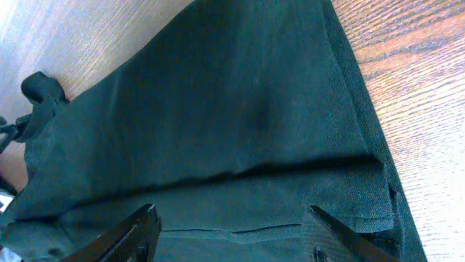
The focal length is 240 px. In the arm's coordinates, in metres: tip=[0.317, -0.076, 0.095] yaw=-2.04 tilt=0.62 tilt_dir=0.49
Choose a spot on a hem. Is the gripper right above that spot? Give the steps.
Hem: at (363, 167)
Going straight down, the gripper lands at: (298, 165)
Error right in the picture ≈ 0.045 m
Error up in the picture ≈ 0.005 m
Picture right, in the arm's axes = (cos(yaw), sin(yaw)) = (cos(-2.04), sin(-2.04)) = (-0.452, -0.892)
Picture up, in the arm's axes = (-sin(yaw), cos(yaw)) = (0.892, -0.452)
Move = error right × picture right + error up × picture up = 0.045 × (-0.452, -0.892) + 0.005 × (0.892, -0.452) = (-0.016, -0.042) m
Target = tip + move = (0.317, -0.076) + (-0.016, -0.042) = (0.301, -0.118) m
Length of the move = √((-0.016)² + (-0.042)²) = 0.045 m
Lined up (within 0.02 m)? 0.045 ≥ 0.02, so no
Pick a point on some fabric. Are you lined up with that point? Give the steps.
Fabric: at (231, 217)
Going straight down, the gripper lands at: (298, 165)
Error right in the picture ≈ -0.056 m
Error up in the picture ≈ -0.053 m
Picture right, in the arm's axes = (cos(yaw), sin(yaw)) = (cos(-2.04), sin(-2.04)) = (-0.452, -0.892)
Picture up, in the arm's axes = (-sin(yaw), cos(yaw)) = (0.892, -0.452)
Move = error right × picture right + error up × picture up = -0.056 × (-0.452, -0.892) + (-0.053) × (0.892, -0.452) = (-0.022, 0.074) m
Target = tip + move = (0.317, -0.076) + (-0.022, 0.074) = (0.295, -0.002) m
Length of the move = √((-0.022)² + 0.074²) = 0.077 m
Lined up (within 0.02 m)? 0.077 ≥ 0.02, so no
